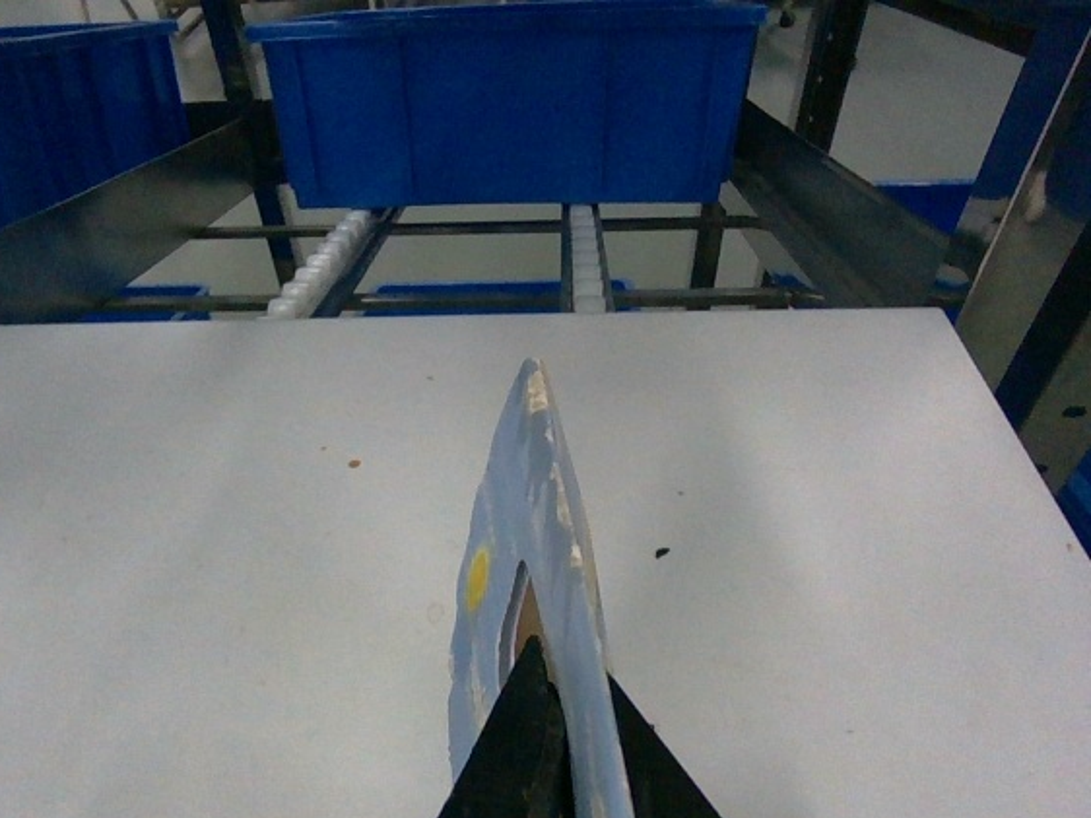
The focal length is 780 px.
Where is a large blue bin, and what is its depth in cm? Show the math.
Position in the image: (575, 102)
Edges: (276, 107), (741, 99)
Apparent span = √((741 − 276)² + (107 − 99)²) = 465 px
True span ≈ 44.9 cm
Depth = focal length × true span ÷ apparent span = 780 × 44.9 ÷ 465 = 75.3 cm
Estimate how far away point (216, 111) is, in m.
1.068
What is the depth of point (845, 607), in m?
0.267
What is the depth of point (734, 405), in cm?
34.9
